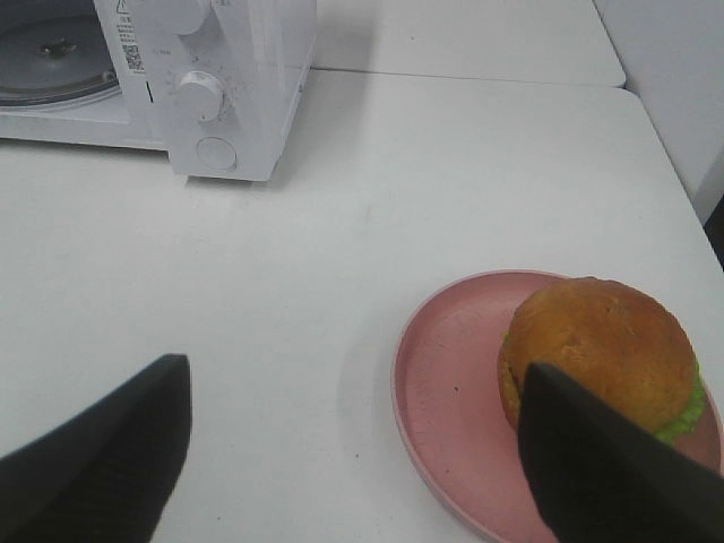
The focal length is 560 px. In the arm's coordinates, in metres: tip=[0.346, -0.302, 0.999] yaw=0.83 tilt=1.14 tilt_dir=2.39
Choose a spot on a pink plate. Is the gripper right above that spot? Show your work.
Pink plate: pixel (453, 362)
Going straight down, the gripper lands: below the picture
Gap right in the picture: about 0.075 m
Gap up in the picture: about 0.164 m
Picture right, in the arm's axes = (cos(yaw), sin(yaw)) = (cos(0.83), sin(0.83)) = (0.675, 0.738)
Picture up, in the arm's axes = (-sin(yaw), cos(yaw)) = (-0.738, 0.675)
Move = gap right * picture right + gap up * picture up = 0.075 * (0.675, 0.738) + 0.164 * (-0.738, 0.675) = (-0.070, 0.166) m
New position = tip + move = (0.346, -0.302) + (-0.070, 0.166) = (0.276, -0.136) m
Length of the move = sqrt((-0.070)^2 + 0.166^2) = 0.180 m
Lined up (within 0.02 m)? 0.180 >= 0.02, so no
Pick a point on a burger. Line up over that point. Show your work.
Burger: pixel (600, 345)
Going straight down, the gripper lands: below the picture
Gap right in the picture: about 0.132 m
Gap up in the picture: about 0.112 m
Picture right, in the arm's axes = (cos(yaw), sin(yaw)) = (cos(0.83), sin(0.83)) = (0.675, 0.738)
Picture up, in the arm's axes = (-sin(yaw), cos(yaw)) = (-0.738, 0.675)
Move = gap right * picture right + gap up * picture up = 0.132 * (0.675, 0.738) + 0.112 * (-0.738, 0.675) = (0.006, 0.173) m
New position = tip + move = (0.346, -0.302) + (0.006, 0.173) = (0.352, -0.129) m
Length of the move = sqrt(0.006^2 + 0.173^2) = 0.173 m
Lined up before the move (within 0.02 m)? 0.173 >= 0.02, so no
